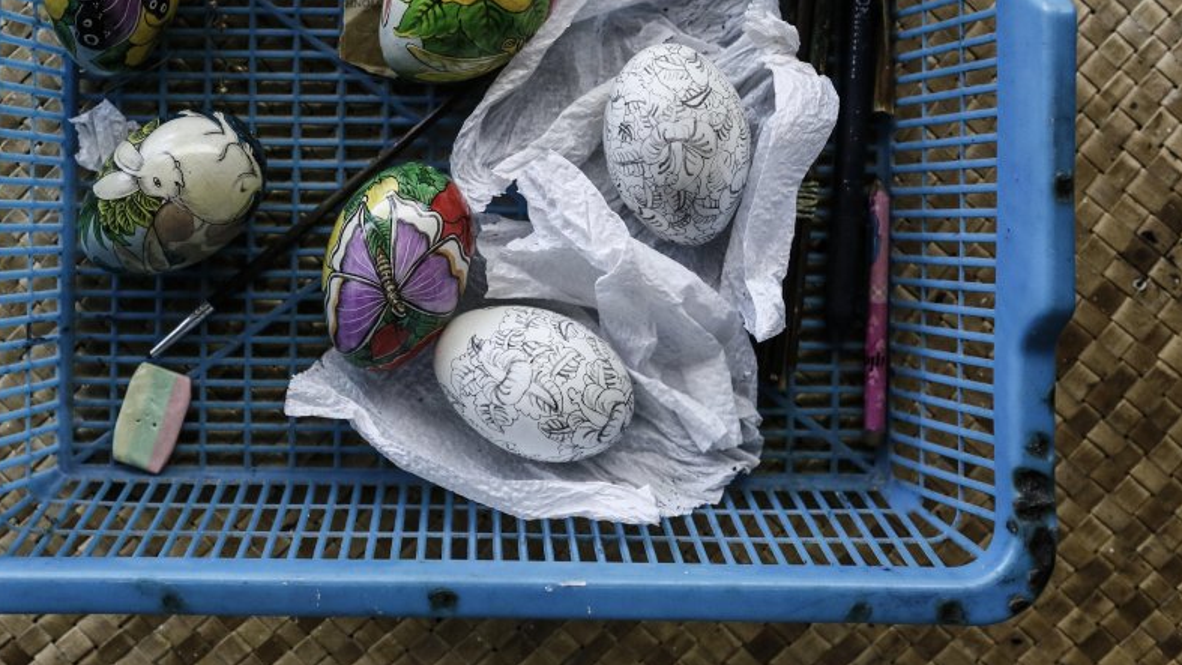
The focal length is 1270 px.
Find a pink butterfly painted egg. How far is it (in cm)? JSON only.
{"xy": [397, 264], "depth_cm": 35.6}
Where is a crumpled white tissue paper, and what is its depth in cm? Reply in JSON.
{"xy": [615, 248], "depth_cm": 37.2}
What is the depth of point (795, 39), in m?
0.381
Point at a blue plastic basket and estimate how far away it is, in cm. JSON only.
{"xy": [323, 122], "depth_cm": 40.6}
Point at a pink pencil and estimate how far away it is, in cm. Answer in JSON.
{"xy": [877, 314], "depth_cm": 39.9}
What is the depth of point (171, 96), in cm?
40.9
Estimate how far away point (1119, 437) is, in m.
0.411
